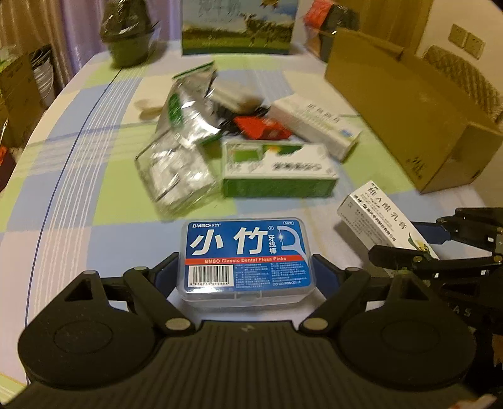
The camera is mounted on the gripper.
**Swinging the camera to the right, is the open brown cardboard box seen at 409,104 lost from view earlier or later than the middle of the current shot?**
Later.

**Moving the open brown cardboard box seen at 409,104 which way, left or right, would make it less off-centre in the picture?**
Left.

